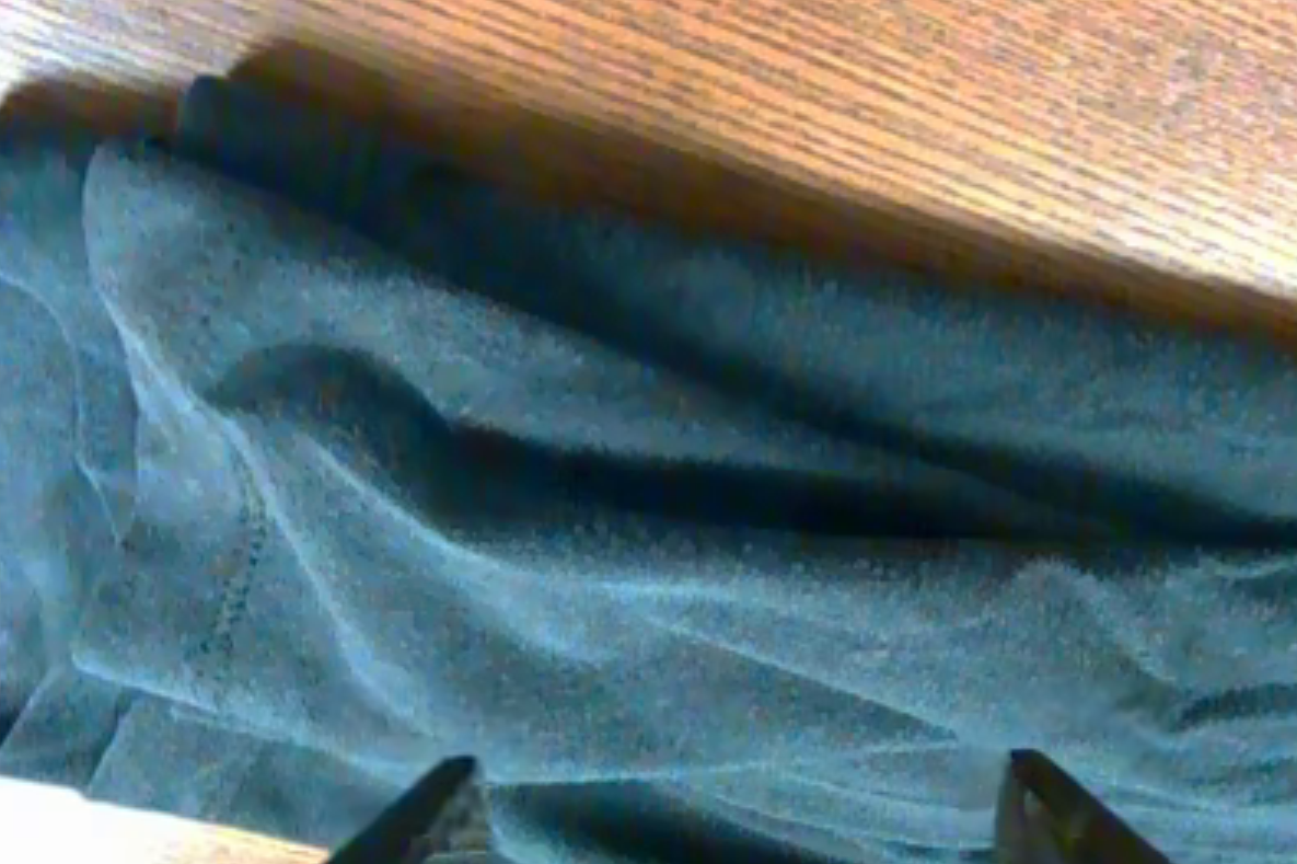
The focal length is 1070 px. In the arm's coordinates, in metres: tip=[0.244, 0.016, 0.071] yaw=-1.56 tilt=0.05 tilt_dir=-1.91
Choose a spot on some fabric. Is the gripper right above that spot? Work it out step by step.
Fabric: at (848, 563)
Spot straight below the gripper: (728, 448)
Offset right in the image ~ 0.018 m
Offset up in the image ~ -0.016 m
Image right, in the arm's axes = (cos(yaw), sin(yaw)) = (cos(-1.56), sin(-1.56)) = (0.011, -1.000)
Image up, in the arm's axes = (-sin(yaw), cos(yaw)) = (1.000, 0.011)
Move = offset right * image right + offset up * image up = 0.018 * (0.011, -1.000) + (-0.016) * (1.000, 0.011) = (-0.016, -0.018) m
New position = tip + move = (0.244, 0.016) + (-0.016, -0.018) = (0.228, -0.002) m
Length of the move = sqrt((-0.016)**2 + (-0.018)**2) = 0.024 m
Lined up (within 0.02 m)? 0.024 >= 0.02, so no
